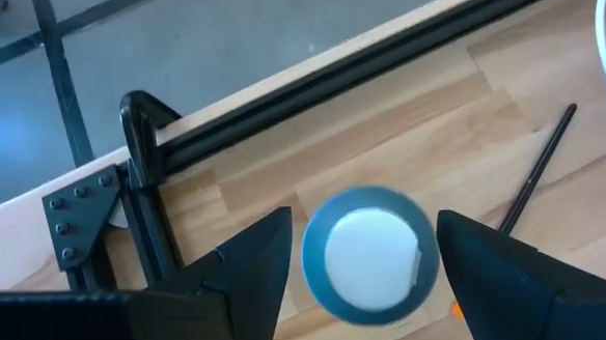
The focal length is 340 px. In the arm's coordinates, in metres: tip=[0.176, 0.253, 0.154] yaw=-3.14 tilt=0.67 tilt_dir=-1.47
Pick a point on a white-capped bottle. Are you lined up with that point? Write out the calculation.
White-capped bottle: at (365, 253)
Where the gripper would land if lowered straight down: (366, 222)
Error right in the image: about -0.001 m
Error up in the image: about -0.010 m
Image right, in the arm's axes = (cos(yaw), sin(yaw)) = (cos(-3.14), sin(-3.14)) = (-1.000, -0.002)
Image up, in the arm's axes = (-sin(yaw), cos(yaw)) = (0.002, -1.000)
Move = error right * image right + error up * image up = -0.001 * (-1.000, -0.002) + (-0.010) * (0.002, -1.000) = (0.001, 0.010) m
Goal = tip + move = (0.176, 0.253) + (0.001, 0.010) = (0.177, 0.263) m
Length of the move = sqrt(0.001^2 + 0.010^2) = 0.010 m
Lined up (within 0.02 m)? 0.010 < 0.02, so yes
